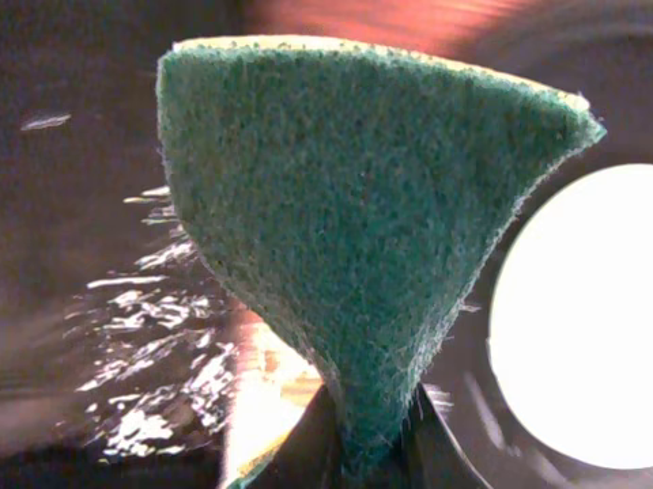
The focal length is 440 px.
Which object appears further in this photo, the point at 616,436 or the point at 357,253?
the point at 616,436

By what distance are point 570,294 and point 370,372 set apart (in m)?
0.24

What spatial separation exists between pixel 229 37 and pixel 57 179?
112mm

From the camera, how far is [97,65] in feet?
0.75

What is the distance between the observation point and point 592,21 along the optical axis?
24.5 centimetres

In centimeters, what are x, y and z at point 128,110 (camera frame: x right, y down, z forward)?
(-9.9, -6.8, 23.2)

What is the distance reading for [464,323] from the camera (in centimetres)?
26.0

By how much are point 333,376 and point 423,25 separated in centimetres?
23.1

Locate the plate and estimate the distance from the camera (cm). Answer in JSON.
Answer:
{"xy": [633, 319], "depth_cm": 27.2}

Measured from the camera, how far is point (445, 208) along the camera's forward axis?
6.6cm

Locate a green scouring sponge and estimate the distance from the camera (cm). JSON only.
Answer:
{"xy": [354, 231], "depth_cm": 6.6}

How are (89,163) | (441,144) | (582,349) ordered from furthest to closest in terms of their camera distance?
(582,349), (89,163), (441,144)

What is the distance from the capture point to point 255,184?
0.07m

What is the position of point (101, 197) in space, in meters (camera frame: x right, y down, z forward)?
(-0.114, -0.024, 0.236)

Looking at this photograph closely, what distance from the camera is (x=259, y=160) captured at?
2.64 inches

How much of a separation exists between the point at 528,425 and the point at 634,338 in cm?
9.2

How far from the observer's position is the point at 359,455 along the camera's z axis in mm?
76

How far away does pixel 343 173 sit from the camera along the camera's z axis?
0.06 meters

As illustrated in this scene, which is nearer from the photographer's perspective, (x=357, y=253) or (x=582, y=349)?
(x=357, y=253)
